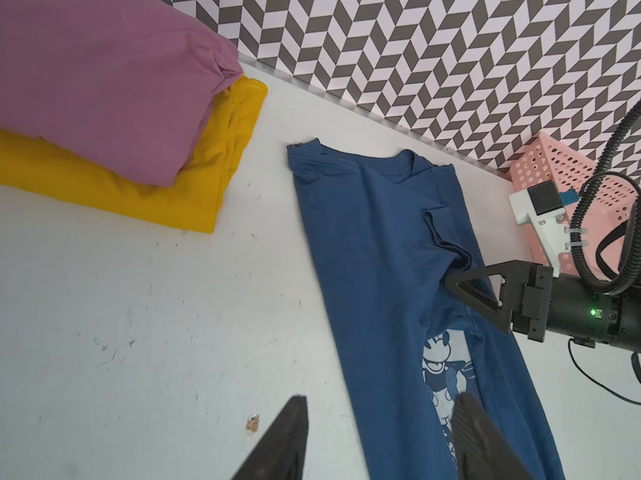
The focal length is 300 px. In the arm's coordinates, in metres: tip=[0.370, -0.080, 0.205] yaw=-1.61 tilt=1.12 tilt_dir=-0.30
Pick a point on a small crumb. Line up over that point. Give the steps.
Small crumb: at (252, 423)
Spot straight below the gripper: (245, 421)
Offset right in the image ~ 0.005 m
Offset up in the image ~ -0.002 m
Image right, in the arm's axes = (cos(yaw), sin(yaw)) = (cos(-1.61), sin(-1.61)) = (-0.039, -0.999)
Image up, in the arm's axes = (-sin(yaw), cos(yaw)) = (0.999, -0.039)
Move = offset right * image right + offset up * image up = 0.005 * (-0.039, -0.999) + (-0.002) * (0.999, -0.039) = (-0.002, -0.005) m
New position = tip + move = (0.370, -0.080) + (-0.002, -0.005) = (0.368, -0.085) m
Distance to move = sqrt((-0.002)**2 + (-0.005)**2) = 0.005 m
Lined up before moving (within 0.02 m)? 0.005 < 0.02, so yes
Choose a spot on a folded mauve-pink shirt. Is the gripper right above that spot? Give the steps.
Folded mauve-pink shirt: at (58, 57)
Spot straight below the gripper: (245, 421)
Offset right in the image ~ -0.190 m
Offset up in the image ~ 0.213 m
Image right, in the arm's axes = (cos(yaw), sin(yaw)) = (cos(-1.61), sin(-1.61)) = (-0.039, -0.999)
Image up, in the arm's axes = (-sin(yaw), cos(yaw)) = (0.999, -0.039)
Move = offset right * image right + offset up * image up = -0.190 * (-0.039, -0.999) + 0.213 * (0.999, -0.039) = (0.220, 0.182) m
New position = tip + move = (0.370, -0.080) + (0.220, 0.182) = (0.590, 0.102) m
Distance to move = sqrt(0.220**2 + 0.182**2) = 0.286 m
Lined up (within 0.02 m)? 0.286 >= 0.02, so no
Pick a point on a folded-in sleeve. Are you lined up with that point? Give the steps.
Folded-in sleeve: at (446, 237)
Spot straight below the gripper: (245, 421)
Offset right in the image ~ 0.226 m
Offset up in the image ~ 0.205 m
Image right, in the arm's axes = (cos(yaw), sin(yaw)) = (cos(-1.61), sin(-1.61)) = (-0.039, -0.999)
Image up, in the arm's axes = (-sin(yaw), cos(yaw)) = (0.999, -0.039)
Move = offset right * image right + offset up * image up = 0.226 * (-0.039, -0.999) + 0.205 * (0.999, -0.039) = (0.196, -0.234) m
New position = tip + move = (0.370, -0.080) + (0.196, -0.234) = (0.566, -0.314) m
Distance to move = sqrt(0.196**2 + (-0.234)**2) = 0.305 m
Lined up (within 0.02 m)? 0.305 >= 0.02, so no
